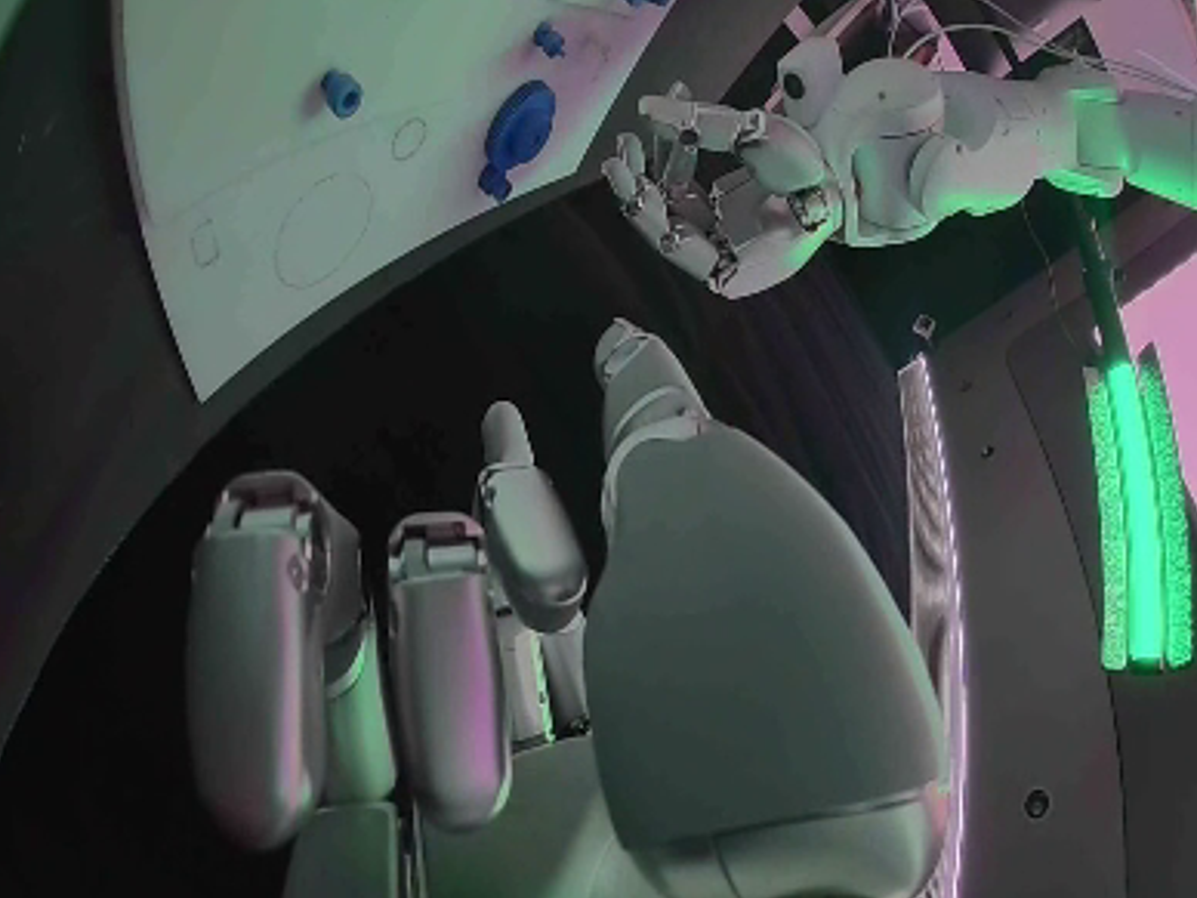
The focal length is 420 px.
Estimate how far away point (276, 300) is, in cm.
18.3
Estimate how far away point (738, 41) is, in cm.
47.1
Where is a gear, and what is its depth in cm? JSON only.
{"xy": [513, 128], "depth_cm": 24.8}
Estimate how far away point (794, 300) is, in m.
1.697
